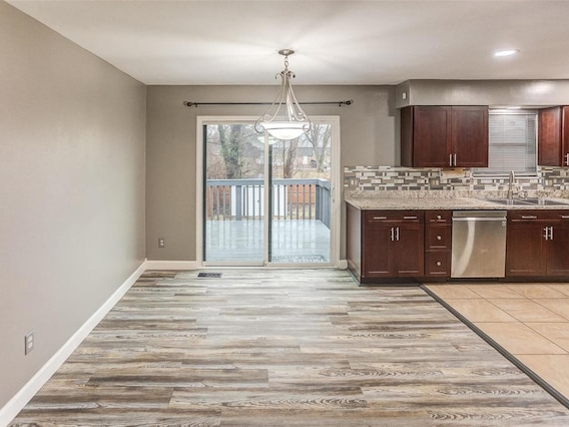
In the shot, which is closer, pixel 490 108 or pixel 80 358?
pixel 80 358

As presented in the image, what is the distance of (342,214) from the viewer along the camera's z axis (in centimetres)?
652

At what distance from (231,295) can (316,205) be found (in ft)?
6.48

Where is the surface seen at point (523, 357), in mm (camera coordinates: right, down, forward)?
(1707, 1027, 3609)

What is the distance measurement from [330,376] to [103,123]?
9.77ft

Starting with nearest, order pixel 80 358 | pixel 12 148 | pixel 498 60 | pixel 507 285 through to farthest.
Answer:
pixel 12 148 → pixel 80 358 → pixel 498 60 → pixel 507 285

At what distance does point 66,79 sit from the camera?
12.0 feet

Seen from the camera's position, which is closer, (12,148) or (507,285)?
(12,148)

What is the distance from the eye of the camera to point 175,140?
21.1ft

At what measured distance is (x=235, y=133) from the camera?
6543 mm

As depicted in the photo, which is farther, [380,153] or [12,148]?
[380,153]

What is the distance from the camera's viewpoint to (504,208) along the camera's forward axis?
5.66 metres

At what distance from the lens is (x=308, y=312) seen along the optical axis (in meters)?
4.72

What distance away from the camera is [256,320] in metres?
4.48

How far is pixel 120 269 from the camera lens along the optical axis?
5.23 m

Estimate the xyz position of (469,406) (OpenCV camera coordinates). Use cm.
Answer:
(106, 111, 290)

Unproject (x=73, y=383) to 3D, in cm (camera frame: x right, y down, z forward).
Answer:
(-134, 108, 320)

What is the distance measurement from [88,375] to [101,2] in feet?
7.65

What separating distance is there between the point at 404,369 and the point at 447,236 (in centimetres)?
263

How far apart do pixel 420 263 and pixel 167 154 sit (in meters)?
3.37

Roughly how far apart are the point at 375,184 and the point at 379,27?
312 centimetres

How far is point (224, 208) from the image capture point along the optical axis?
6609mm

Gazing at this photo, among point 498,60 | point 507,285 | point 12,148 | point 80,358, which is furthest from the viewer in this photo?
point 507,285
